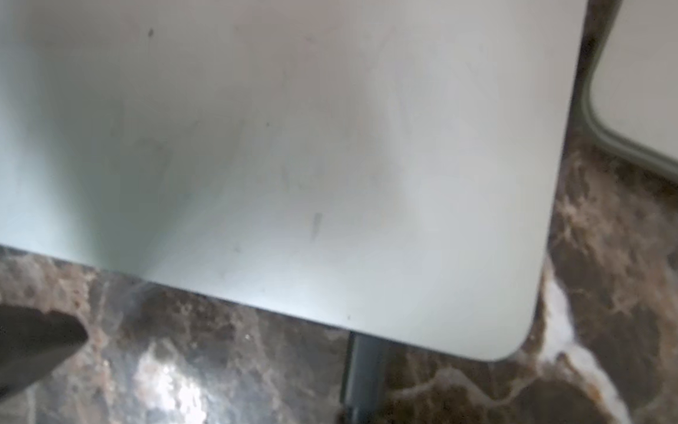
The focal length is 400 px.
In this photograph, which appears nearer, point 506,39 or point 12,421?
point 506,39

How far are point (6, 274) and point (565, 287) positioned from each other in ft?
0.484

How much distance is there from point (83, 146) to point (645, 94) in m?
0.129

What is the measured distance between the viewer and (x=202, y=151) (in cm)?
9.5

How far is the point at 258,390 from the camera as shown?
101 millimetres

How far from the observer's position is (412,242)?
87mm

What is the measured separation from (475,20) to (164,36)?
0.241 ft

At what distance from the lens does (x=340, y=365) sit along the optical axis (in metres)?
0.099

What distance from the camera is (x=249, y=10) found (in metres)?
0.097

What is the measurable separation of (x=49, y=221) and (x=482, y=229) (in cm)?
10.2

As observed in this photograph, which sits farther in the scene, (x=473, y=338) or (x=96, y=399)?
(x=96, y=399)

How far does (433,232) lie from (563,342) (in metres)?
0.042

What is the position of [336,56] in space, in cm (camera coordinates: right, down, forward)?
(0.0, -3.3, 9.3)

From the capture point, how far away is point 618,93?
84 millimetres

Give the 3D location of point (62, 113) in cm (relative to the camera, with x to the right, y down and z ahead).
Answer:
(-6.7, -2.2, 10.1)

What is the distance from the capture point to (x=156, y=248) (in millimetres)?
95

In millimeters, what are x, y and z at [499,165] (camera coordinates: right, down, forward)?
(36, -10, 86)

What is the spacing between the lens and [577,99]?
0.090 metres

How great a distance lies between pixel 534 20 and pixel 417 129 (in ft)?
0.114

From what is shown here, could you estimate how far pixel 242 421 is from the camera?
3.97 inches
